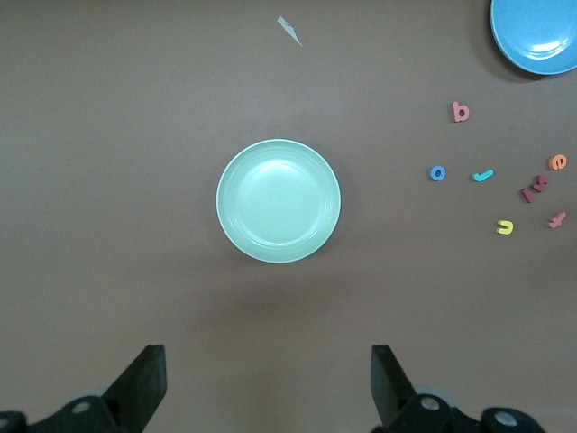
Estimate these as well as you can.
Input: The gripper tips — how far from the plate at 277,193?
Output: 0.424 meters
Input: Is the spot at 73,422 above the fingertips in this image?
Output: no
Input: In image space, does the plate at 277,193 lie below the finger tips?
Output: no
